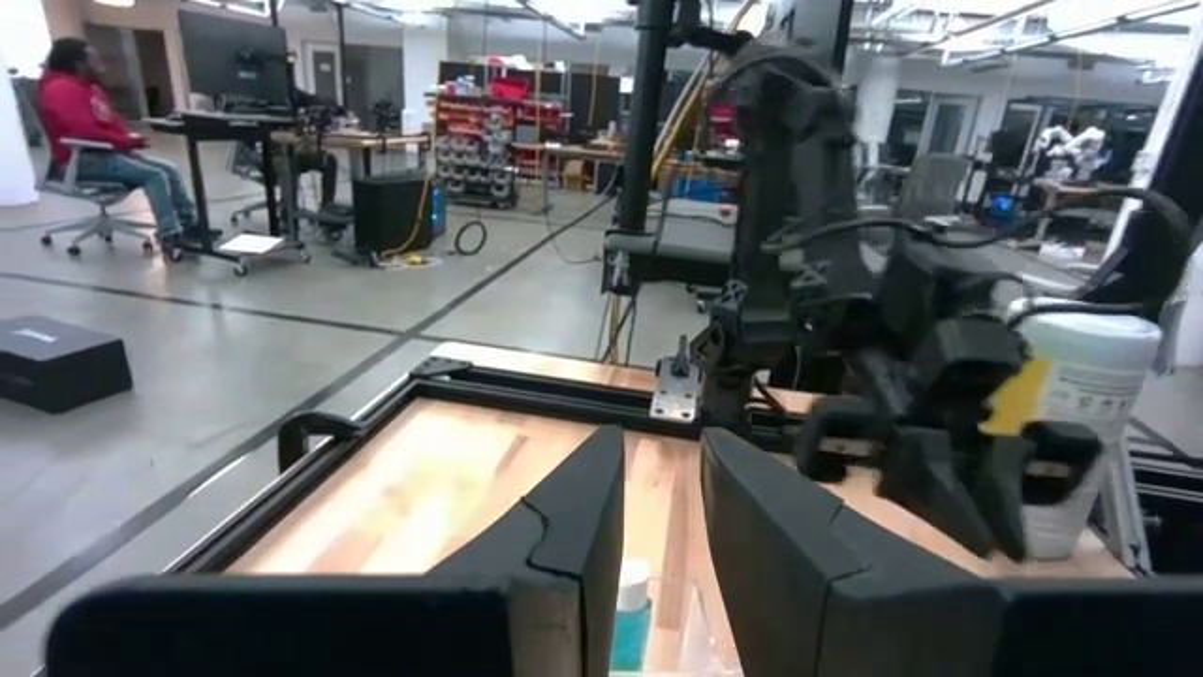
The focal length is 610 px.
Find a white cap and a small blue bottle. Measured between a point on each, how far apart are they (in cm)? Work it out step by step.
White cap: pixel (636, 570), depth ≈ 35.1 cm
Small blue bottle: pixel (632, 614), depth ≈ 33.9 cm
Offset in the image plane ≈ 2.0 cm
Depth offset = 35.1 − 33.9 = 1.2 cm
Total distance = √(offset in the image plane² + depth offset²) = √(2.0² + 1.2²) = 2.3 cm
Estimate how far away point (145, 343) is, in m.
2.77
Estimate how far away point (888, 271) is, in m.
0.46
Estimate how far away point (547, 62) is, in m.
5.05
